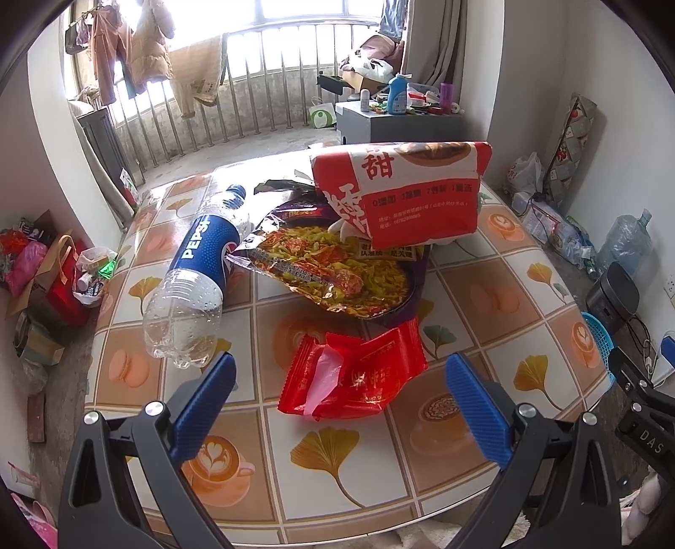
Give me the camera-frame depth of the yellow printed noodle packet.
From where the picture was taken, the yellow printed noodle packet is about 24.2 centimetres away.
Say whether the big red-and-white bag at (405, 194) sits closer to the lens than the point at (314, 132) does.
Yep.
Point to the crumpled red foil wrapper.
(358, 376)
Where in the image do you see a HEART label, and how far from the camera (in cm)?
There isn't a HEART label in this view.
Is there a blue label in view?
Yep.
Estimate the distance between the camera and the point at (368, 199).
The point at (368, 199) sits 19.6 centimetres from the camera.
